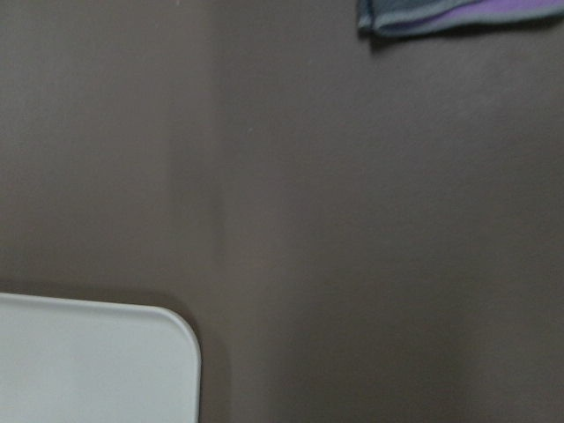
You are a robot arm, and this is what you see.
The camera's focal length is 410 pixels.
Prompt: Farther one, the point at column 426, row 355 or the point at column 181, row 298?
Response: The point at column 181, row 298.

Prompt: In this picture, how far from the camera is the point at column 112, row 63?
Response: 0.295 meters.

Prompt: Tell me the distance between the point at column 189, row 270 and the point at column 293, row 206.
Response: 0.082 meters.

Prompt: What's the z-distance of the point at column 293, row 206 from the camera?
Response: 0.254 meters.

Prompt: How far from the camera would you say the point at column 243, row 208 is?
Response: 0.263 meters.

Prompt: Give the 3D distance separating the point at column 112, row 63 and the point at column 243, row 208.
Response: 0.148 meters.

Prompt: Give me the range from the camera to the point at column 292, row 39.
Response: 0.259 meters.

